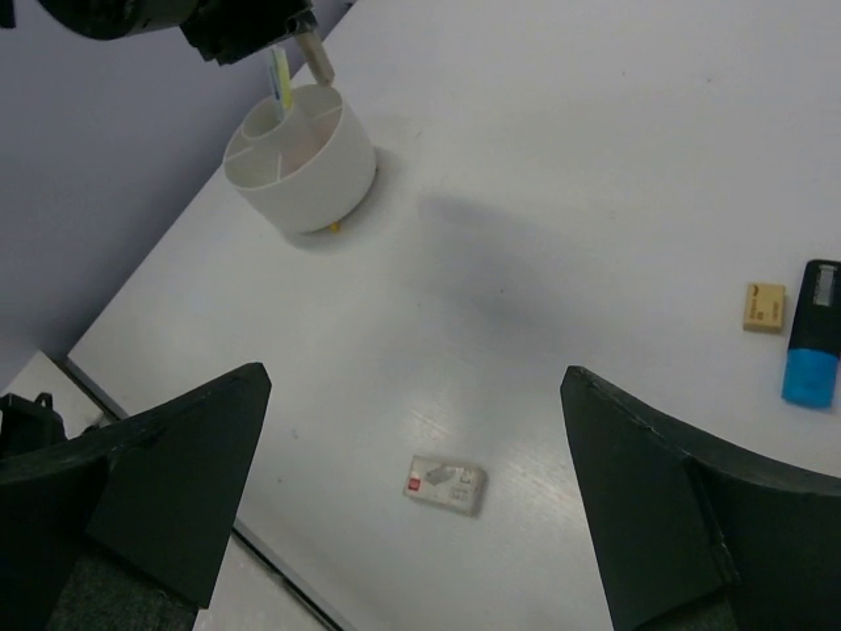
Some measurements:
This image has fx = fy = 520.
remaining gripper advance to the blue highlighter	12.1 centimetres
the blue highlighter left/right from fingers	24.9 centimetres to the right
